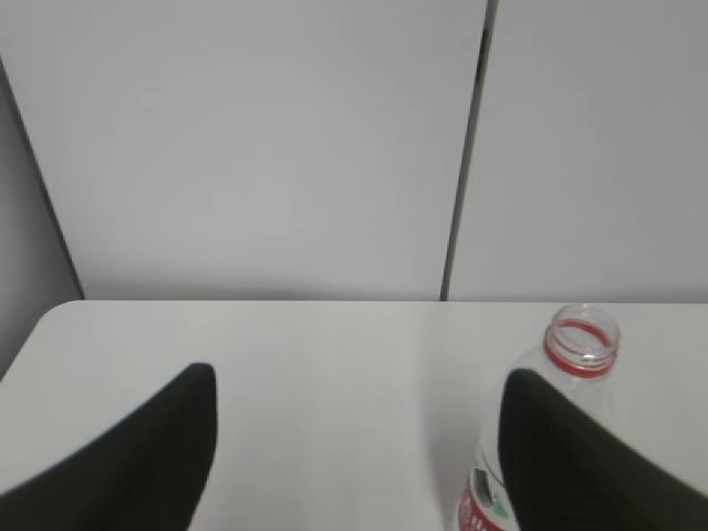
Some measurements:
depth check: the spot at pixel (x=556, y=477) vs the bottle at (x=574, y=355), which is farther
bottle at (x=574, y=355)
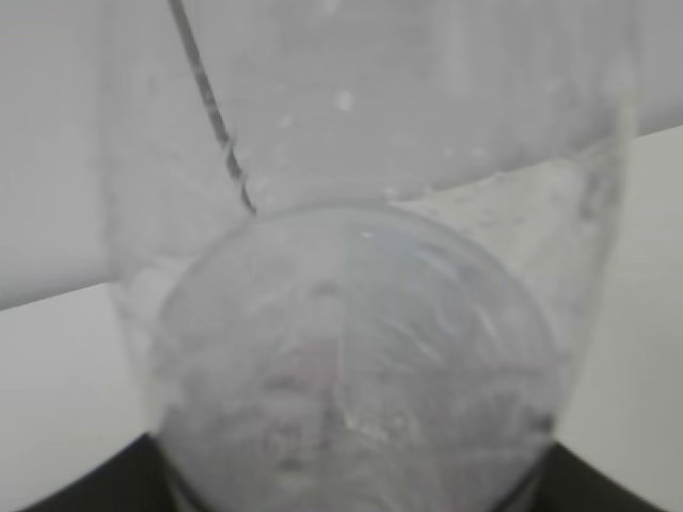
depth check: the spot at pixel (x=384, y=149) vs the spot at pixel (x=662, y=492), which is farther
spot at pixel (x=384, y=149)
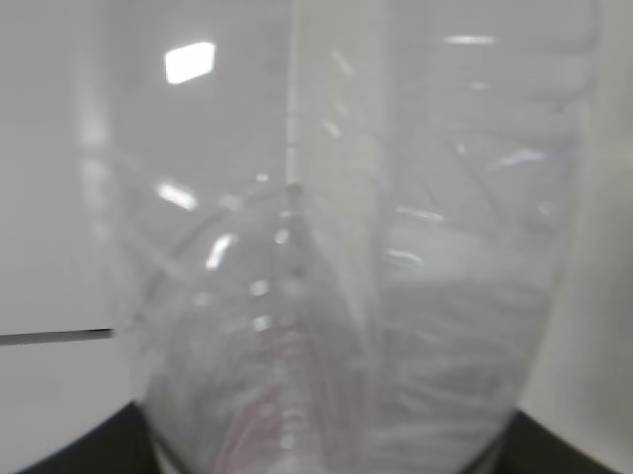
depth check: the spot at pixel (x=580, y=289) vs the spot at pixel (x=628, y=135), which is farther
spot at pixel (x=580, y=289)
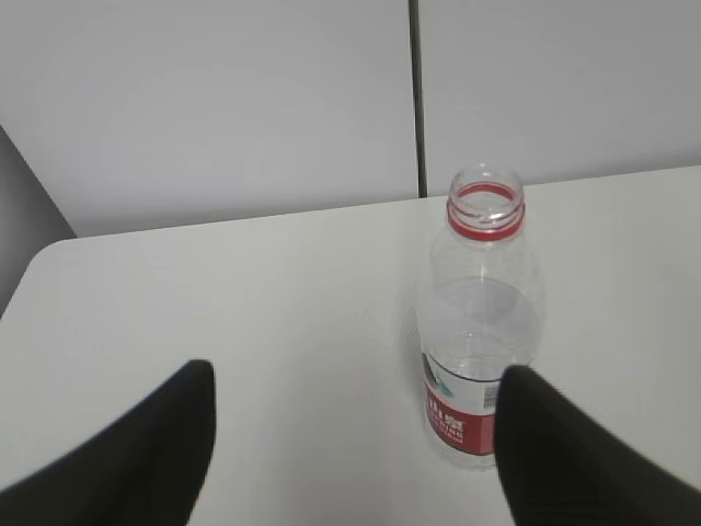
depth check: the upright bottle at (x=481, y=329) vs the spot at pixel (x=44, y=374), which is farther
spot at pixel (x=44, y=374)
